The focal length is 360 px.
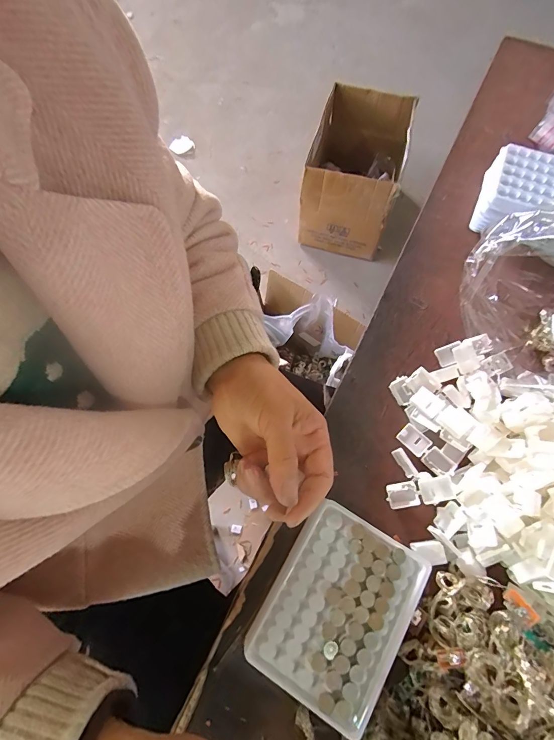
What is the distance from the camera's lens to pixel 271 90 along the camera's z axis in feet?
4.916

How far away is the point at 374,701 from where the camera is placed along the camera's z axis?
10.08 inches

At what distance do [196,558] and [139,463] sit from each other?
0.228m

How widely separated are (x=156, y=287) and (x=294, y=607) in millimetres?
260

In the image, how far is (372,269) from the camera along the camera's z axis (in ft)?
4.078

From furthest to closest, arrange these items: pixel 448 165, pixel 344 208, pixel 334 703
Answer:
1. pixel 344 208
2. pixel 448 165
3. pixel 334 703

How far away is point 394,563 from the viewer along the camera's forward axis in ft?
0.921

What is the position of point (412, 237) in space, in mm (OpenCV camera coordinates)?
(160, -156, 420)

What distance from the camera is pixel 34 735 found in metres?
0.209

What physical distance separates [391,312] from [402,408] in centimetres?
10.7

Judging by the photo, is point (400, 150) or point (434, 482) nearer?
point (434, 482)

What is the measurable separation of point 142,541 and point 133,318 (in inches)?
10.25

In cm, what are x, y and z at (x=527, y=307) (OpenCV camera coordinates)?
(26.7, -6.6, 38.2)

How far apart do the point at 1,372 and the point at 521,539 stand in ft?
1.212

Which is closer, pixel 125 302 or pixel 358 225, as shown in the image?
pixel 125 302

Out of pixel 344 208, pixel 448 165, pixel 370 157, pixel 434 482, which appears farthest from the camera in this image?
pixel 370 157

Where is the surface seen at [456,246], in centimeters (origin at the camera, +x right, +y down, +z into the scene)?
(20.6, -14.1, 41.0)

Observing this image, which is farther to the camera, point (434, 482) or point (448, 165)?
point (448, 165)

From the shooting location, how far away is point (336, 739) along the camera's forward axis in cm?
27.2

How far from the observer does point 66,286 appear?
18.6 cm

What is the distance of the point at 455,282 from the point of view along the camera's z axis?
398 mm

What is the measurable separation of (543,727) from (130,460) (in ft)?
1.082

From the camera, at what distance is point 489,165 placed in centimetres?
44.3
